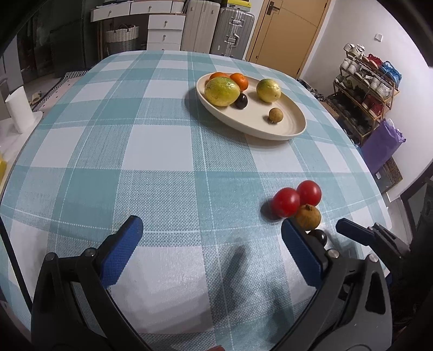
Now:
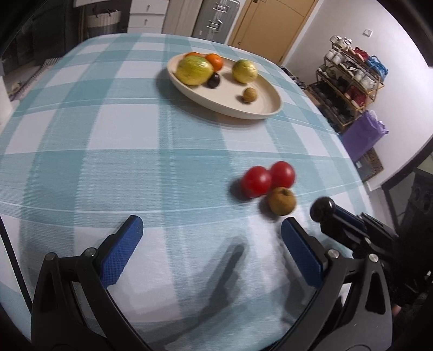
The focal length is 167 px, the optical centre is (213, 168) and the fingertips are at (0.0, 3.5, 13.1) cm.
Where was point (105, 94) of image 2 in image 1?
[135, 114]
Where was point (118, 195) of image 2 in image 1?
[155, 216]
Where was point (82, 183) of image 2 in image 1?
[119, 202]
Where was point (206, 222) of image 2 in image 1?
[240, 240]
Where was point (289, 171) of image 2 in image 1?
[316, 190]
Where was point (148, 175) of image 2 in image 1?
[185, 196]
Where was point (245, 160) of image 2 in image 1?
[274, 181]
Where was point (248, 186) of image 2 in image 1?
[279, 207]
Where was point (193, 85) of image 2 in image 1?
[222, 106]
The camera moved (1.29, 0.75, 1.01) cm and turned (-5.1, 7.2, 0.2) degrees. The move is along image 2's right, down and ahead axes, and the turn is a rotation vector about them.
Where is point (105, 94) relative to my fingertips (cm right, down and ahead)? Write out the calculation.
In image 1: (135, 114)
Lens distortion: too large to triangulate
Depth by eye ≈ 18.4 cm
Right of the camera ≈ -15.3 cm
Down from the camera ≈ -10.6 cm
From the fingertips = (right, down, depth) - fingertips = (-15.3, -10.6, 18.4) - (0.0, 3.5, 13.1) = (-15.3, -14.1, 5.3) cm
Between the fingers? no
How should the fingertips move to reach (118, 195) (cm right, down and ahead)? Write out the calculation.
In image 1: (155, 216)
Lens distortion: too large to triangulate
Depth by eye ≈ 12.7 cm
Right of the camera ≈ -8.2 cm
Down from the camera ≈ 2.4 cm
From the fingertips = (right, down, depth) - fingertips = (-8.2, 2.4, 12.7) - (0.0, 3.5, 13.1) = (-8.2, -1.1, -0.4) cm
Between the fingers? no
